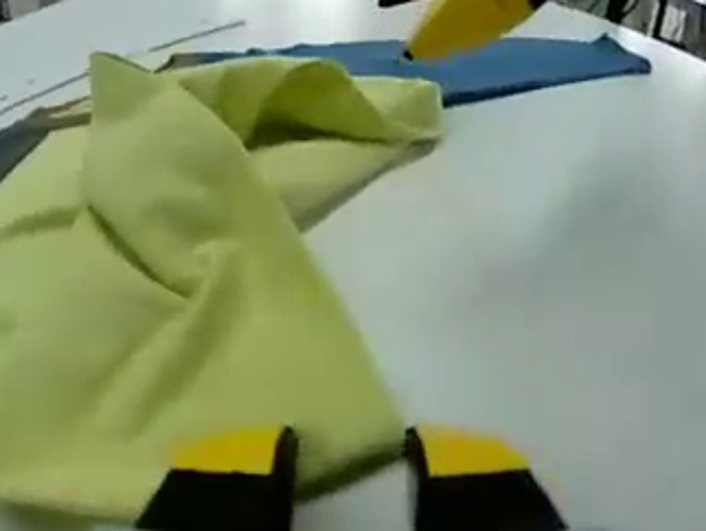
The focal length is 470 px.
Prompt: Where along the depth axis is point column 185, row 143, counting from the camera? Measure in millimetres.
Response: 171 millimetres

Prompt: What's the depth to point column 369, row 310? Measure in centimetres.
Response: 16.3 centimetres

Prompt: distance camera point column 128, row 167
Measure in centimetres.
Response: 17.3 centimetres

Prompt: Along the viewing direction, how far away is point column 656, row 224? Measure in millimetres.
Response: 200 millimetres

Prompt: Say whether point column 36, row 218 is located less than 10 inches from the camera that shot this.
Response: yes

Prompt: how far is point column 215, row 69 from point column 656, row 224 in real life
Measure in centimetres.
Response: 23.7 centimetres

